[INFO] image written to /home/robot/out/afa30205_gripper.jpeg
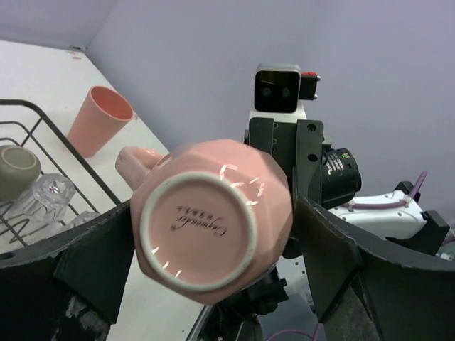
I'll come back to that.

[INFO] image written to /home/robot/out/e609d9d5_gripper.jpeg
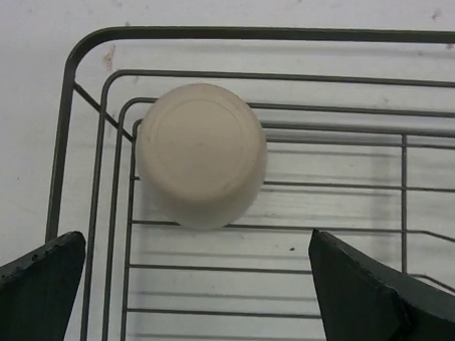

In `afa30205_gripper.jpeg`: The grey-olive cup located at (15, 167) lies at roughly 35.6 cm from the camera.
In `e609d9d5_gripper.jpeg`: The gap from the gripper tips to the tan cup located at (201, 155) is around 4.6 cm.
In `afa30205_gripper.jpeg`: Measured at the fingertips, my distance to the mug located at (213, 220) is 2.8 cm.
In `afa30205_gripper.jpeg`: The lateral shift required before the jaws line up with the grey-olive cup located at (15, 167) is 27.2 cm to the left.
